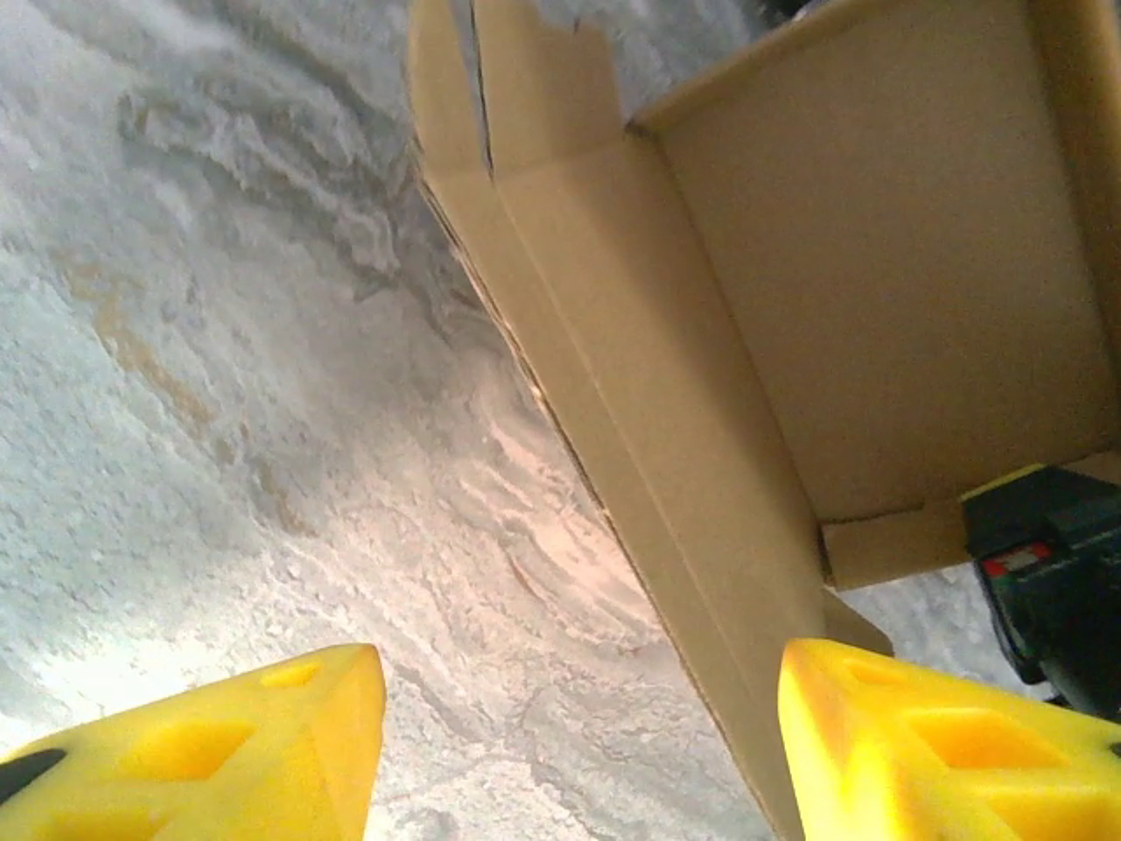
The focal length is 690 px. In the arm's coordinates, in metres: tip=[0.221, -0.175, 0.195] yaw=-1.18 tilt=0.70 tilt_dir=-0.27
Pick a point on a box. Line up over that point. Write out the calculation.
Box: at (803, 302)
Spot straight below the gripper: (353, 553)
Error right in the picture ≈ 0.169 m
Error up in the picture ≈ 0.101 m
Picture right, in the arm's axes = (cos(yaw), sin(yaw)) = (cos(-1.18), sin(-1.18)) = (0.381, -0.925)
Picture up, in the arm's axes = (-sin(yaw), cos(yaw)) = (0.925, 0.381)
Move = error right * picture right + error up * picture up = 0.169 * (0.381, -0.925) + 0.101 * (0.925, 0.381) = (0.158, -0.118) m
Target = tip + move = (0.221, -0.175) + (0.158, -0.118) = (0.379, -0.293) m
Distance to move = sqrt(0.158^2 + (-0.118)^2) = 0.197 m
Already lined up (within 0.02 m)? 0.197 >= 0.02, so no
